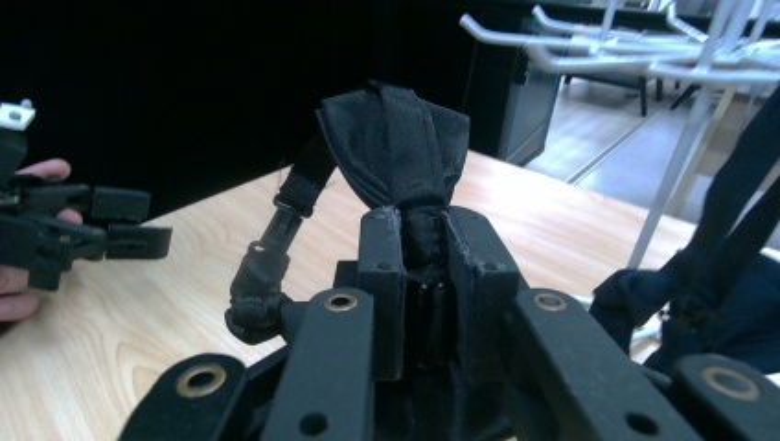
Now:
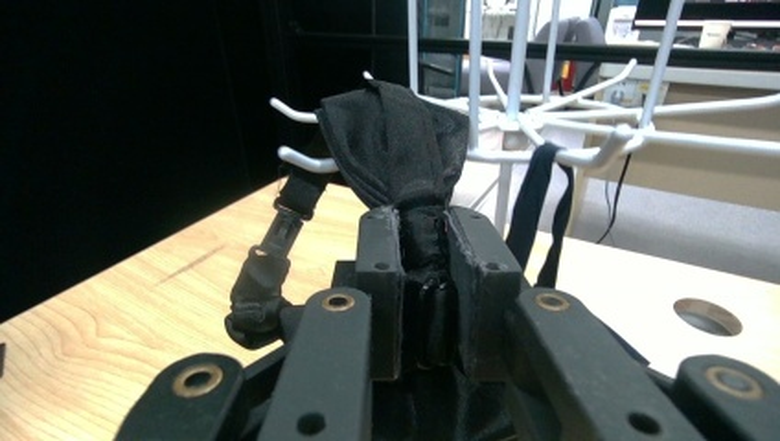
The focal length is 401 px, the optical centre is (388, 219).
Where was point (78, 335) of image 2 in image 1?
[212, 239]
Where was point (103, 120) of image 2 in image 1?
[222, 60]
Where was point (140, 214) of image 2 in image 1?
[242, 152]
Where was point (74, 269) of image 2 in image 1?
[184, 194]
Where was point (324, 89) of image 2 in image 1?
[424, 50]
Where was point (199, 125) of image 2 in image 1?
[302, 75]
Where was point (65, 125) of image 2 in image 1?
[191, 62]
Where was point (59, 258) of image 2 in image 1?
[174, 182]
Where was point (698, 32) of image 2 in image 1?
out of view
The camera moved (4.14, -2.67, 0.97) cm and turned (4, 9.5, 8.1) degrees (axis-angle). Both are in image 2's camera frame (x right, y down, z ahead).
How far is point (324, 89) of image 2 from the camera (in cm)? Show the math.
Match in image 1: (424, 50)
Lens distortion: small
Without the rotation = (424, 50) rotated by (-4, -9.5, -8.1) degrees = (336, 83)
Disparity in x = 336 − 324 = 12 px
Pixels from centre = 336 − 388 = -52 px
Depth = (focal length × move right − pixels from centre × move ahead) / disparity = (401 × 4.14 − (-52) × 0.97) / 12 = (1660.14 − (-50.44)) / 12 = 1710.58 / 12 = 142.5 cm
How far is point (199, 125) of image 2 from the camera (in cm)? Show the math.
Match in image 1: (302, 75)
Lens distortion: small
Without the rotation = (302, 75) rotated by (-4, -9.5, -8.1) degrees = (214, 118)
Disparity in x = 214 − 199 = 15 px
Pixels from centre = 214 − 388 = -174 px
Depth = (focal length × move right − pixels from centre × move ahead) / disparity = (401 × 4.14 − (-174) × 0.97) / 15 = (1660.14 − (-168.78)) / 15 = 1828.92 / 15 = 121.9 cm
